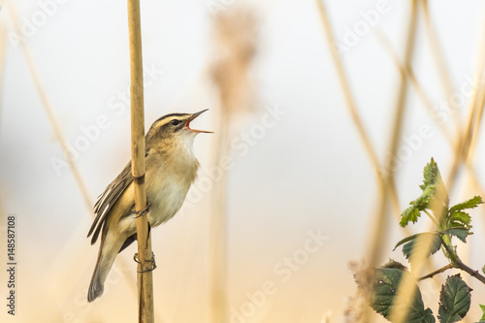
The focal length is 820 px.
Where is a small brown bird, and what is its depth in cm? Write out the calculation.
Location: (159, 191)
Edge pixels: (87, 300), (204, 110)
Size in pixels = √((204 − 87)² + (300 − 110)²) = 223 px
True size ≈ 12.2 cm
Distance = focal length × true size / size in pixels = 820 × 12.2 / 223 = 44.9 cm
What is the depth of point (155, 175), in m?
0.446
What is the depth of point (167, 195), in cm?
44.4
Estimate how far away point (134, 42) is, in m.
0.294
